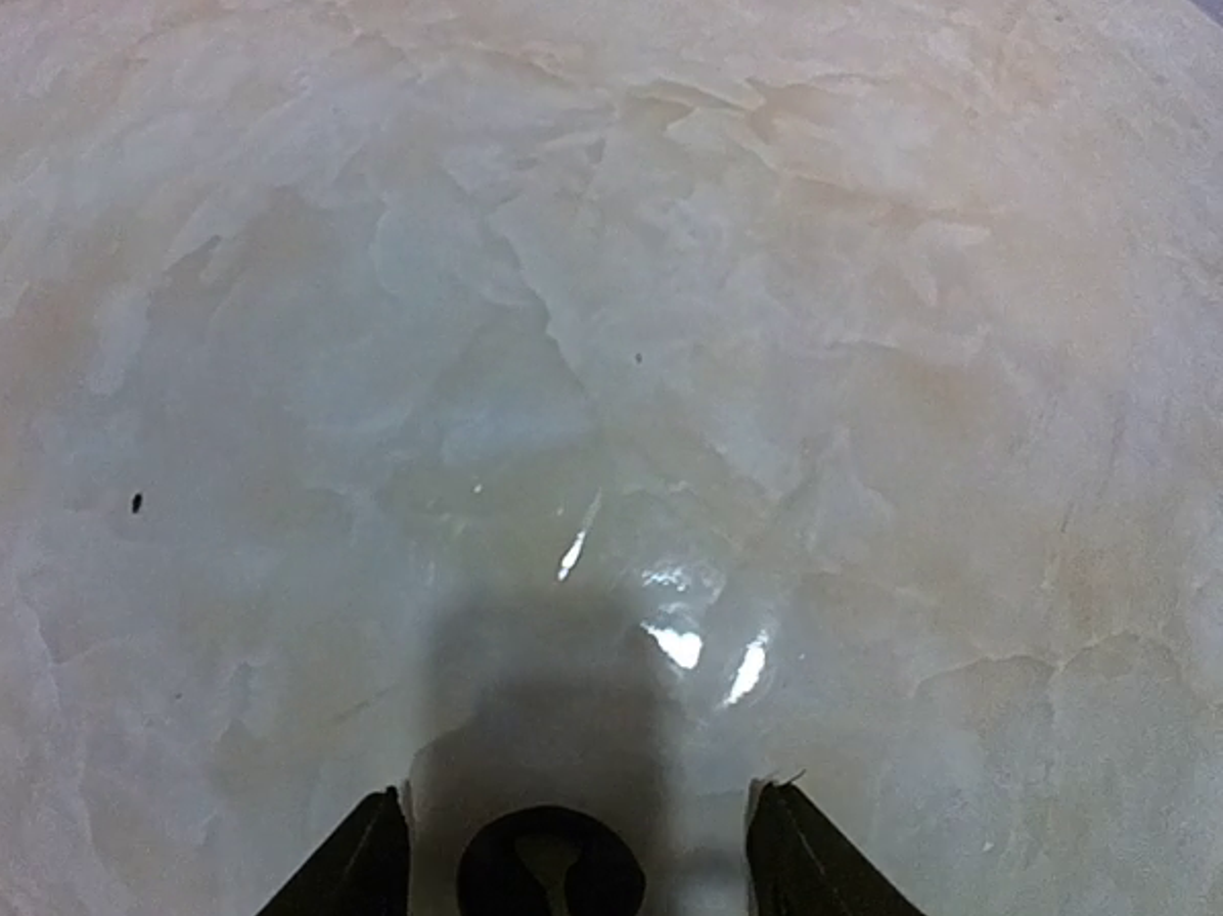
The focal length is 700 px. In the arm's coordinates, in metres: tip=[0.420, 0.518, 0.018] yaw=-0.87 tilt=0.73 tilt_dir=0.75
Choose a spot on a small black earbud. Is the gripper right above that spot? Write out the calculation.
Small black earbud: at (495, 894)
Spot straight below the gripper: (581, 821)
Error right in the picture ≈ -0.013 m
Error up in the picture ≈ -0.012 m
Picture right, in the arm's axes = (cos(yaw), sin(yaw)) = (cos(-0.87), sin(-0.87)) = (0.645, -0.764)
Picture up, in the arm's axes = (-sin(yaw), cos(yaw)) = (0.764, 0.645)
Move = error right × picture right + error up × picture up = -0.013 × (0.645, -0.764) + (-0.012) × (0.764, 0.645) = (-0.018, 0.002) m
New position = tip + move = (0.420, 0.518) + (-0.018, 0.002) = (0.402, 0.520) m
Length of the move = √((-0.018)² + 0.002²) = 0.018 m
Lined up (within 0.02 m)? 0.018 < 0.02, so yes
